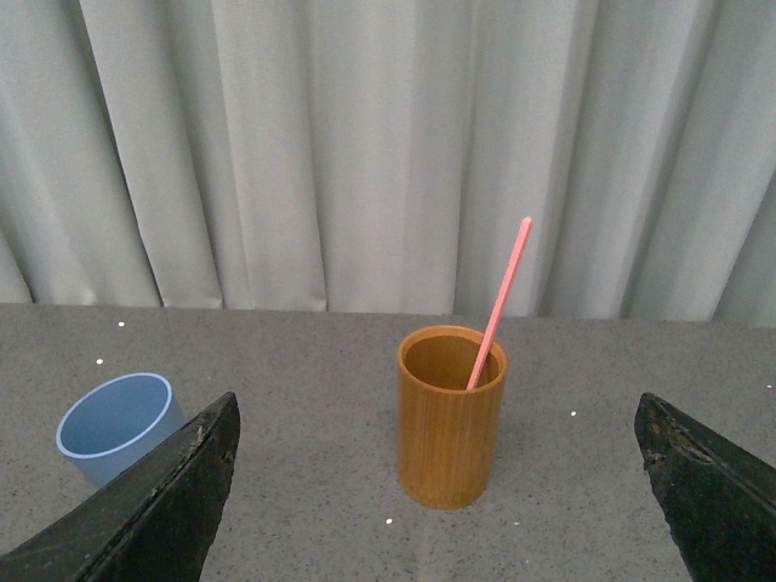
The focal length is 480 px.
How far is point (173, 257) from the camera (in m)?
0.610
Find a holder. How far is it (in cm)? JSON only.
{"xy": [451, 418], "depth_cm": 34.3}
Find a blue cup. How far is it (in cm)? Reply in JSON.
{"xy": [115, 422], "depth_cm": 37.8}
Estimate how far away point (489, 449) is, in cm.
37.9
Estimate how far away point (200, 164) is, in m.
0.578
